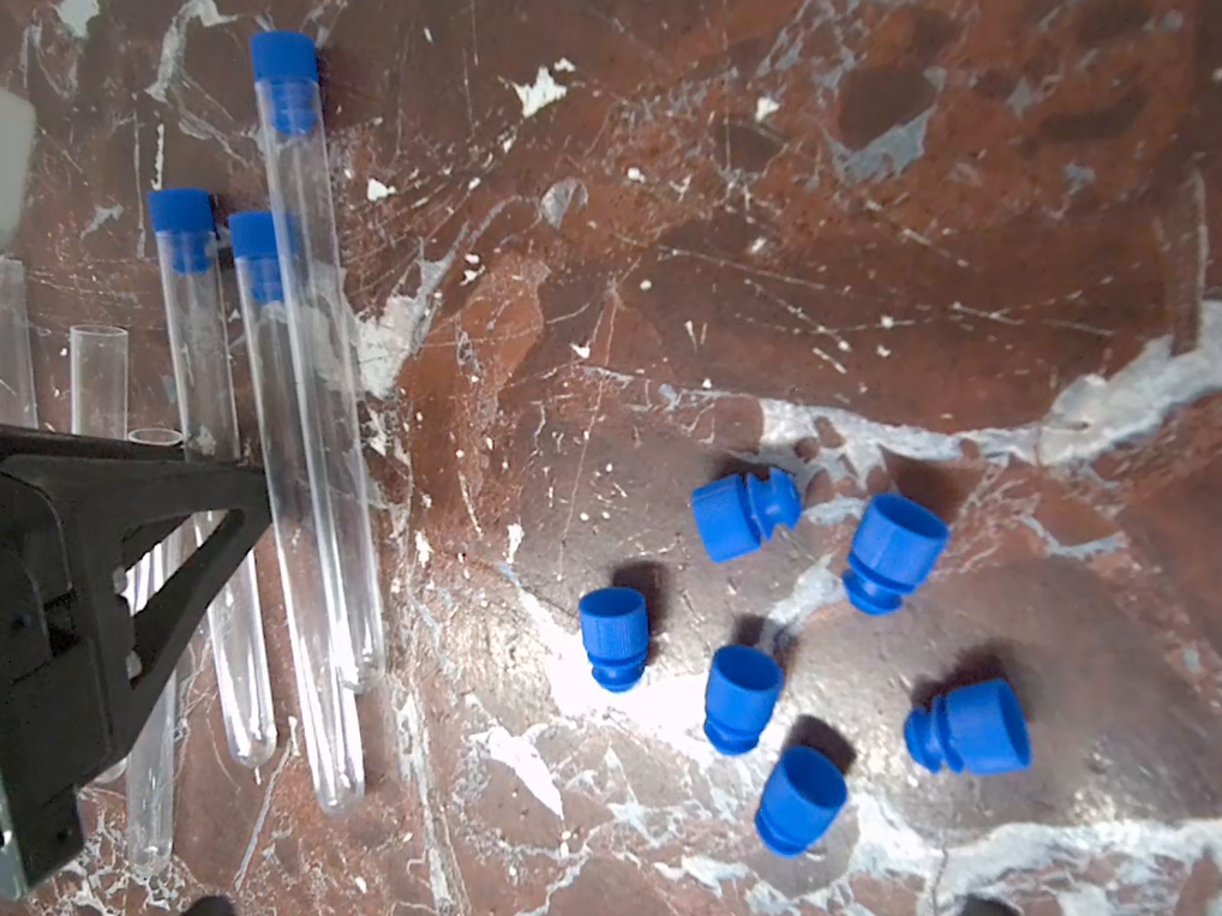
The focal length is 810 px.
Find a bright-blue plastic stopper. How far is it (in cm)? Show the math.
Location: (966, 732)
Endpoints: (907, 748), (1024, 721)
Size in the image = sqrt((1024 - 907)**2 + (748 - 721)**2) = 120 px
True size ~ 2.2 cm
Distance from the camera = focal length * true size / size in the image = 810 * 2.2 / 120 = 14.9 cm
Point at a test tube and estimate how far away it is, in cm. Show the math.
Location: (301, 533)
Endpoints: (258, 211), (344, 806)
Size in the image = sqrt((344 - 258)**2 + (806 - 211)**2) = 601 px
True size ~ 15.9 cm
Distance from the camera = focal length * true size / size in the image = 810 * 15.9 / 601 = 21.4 cm
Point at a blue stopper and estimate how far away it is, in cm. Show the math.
Location: (902, 538)
Endpoints: (864, 611), (917, 504)
Size in the image = sqrt((917 - 864)**2 + (611 - 504)**2) = 119 px
True size ~ 2.2 cm
Distance from the camera = focal length * true size / size in the image = 810 * 2.2 / 119 = 15.0 cm
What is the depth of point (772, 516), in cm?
16.6
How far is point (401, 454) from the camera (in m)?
0.217
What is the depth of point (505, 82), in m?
0.186
